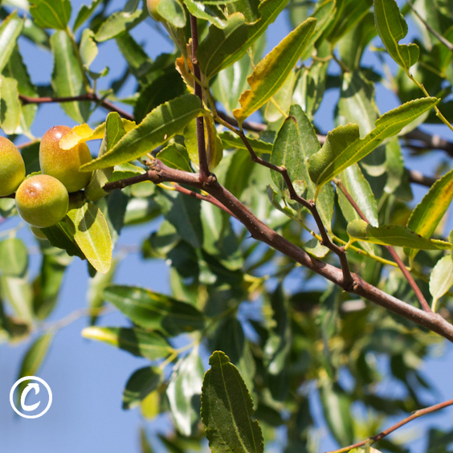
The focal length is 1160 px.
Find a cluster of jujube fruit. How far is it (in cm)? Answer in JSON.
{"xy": [12, 175], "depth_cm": 42.9}
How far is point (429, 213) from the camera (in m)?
0.48
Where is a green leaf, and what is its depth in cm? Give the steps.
Pixel: (359, 148)
Edge pixels: (310, 171), (434, 97)
Span in the image = √((434 - 310)² + (171 - 97)²) = 144 px
Actual span ≈ 5.3 cm
Depth = focal length · actual span / span in the image = 1160 · 5.3 / 144 = 42.7 cm
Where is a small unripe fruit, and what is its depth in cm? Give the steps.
Pixel: (64, 159)
Edge pixels: (46, 132), (83, 187)
Span in the image = √((83 - 46)² + (187 - 132)²) = 66 px
Actual span ≈ 2.5 cm
Depth = focal length · actual span / span in the image = 1160 · 2.5 / 66 = 43.9 cm
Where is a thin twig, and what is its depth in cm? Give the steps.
Pixel: (389, 250)
Edge pixels: (338, 181), (430, 311)
Span in the image = √((430 - 338)² + (311 - 181)²) = 159 px
Actual span ≈ 6.6 cm
Depth = focal length · actual span / span in the image = 1160 · 6.6 / 159 = 48.2 cm
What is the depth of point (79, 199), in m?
0.44
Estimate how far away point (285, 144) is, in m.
0.46
